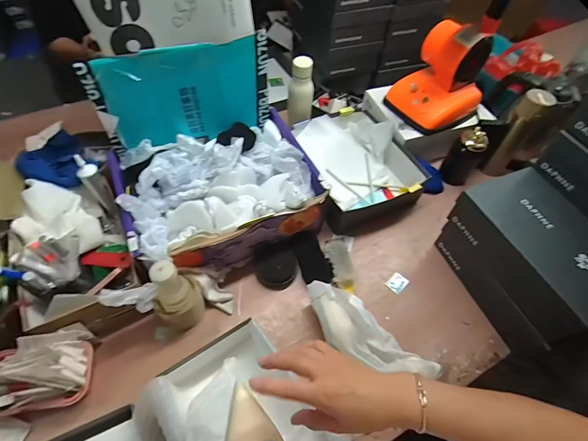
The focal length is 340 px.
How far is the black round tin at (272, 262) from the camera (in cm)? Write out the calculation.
Opposite edges: (279, 241), (279, 290)
Real size ~ 10.8 cm
Size in the image = 290 - 241 = 49 px
Depth = focal length * real size / size in the image = 340 * 10.8 / 49 = 74.9 cm
